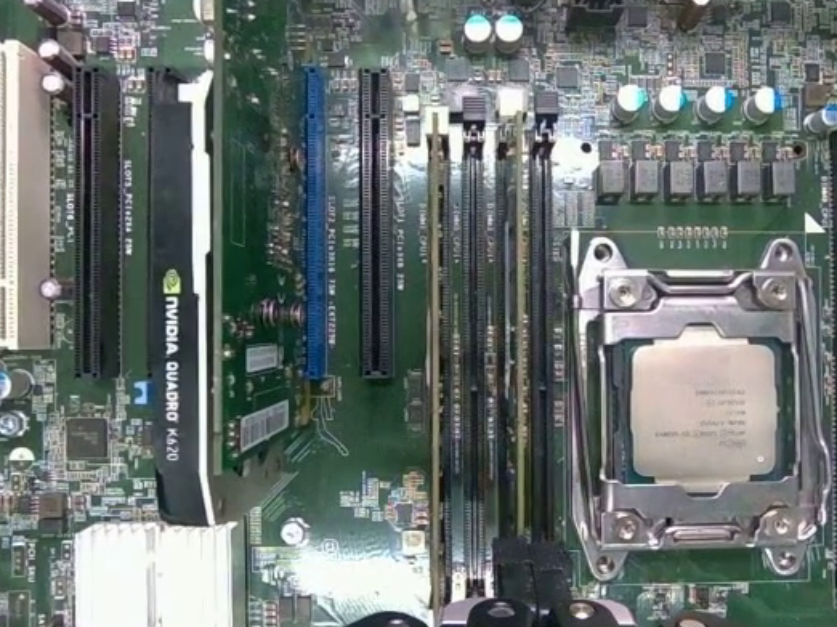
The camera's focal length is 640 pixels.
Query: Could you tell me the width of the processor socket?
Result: Roughly 4 centimeters
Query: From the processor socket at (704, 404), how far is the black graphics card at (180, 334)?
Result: Roughly 14 centimeters
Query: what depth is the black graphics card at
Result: Roughly 12 centimeters
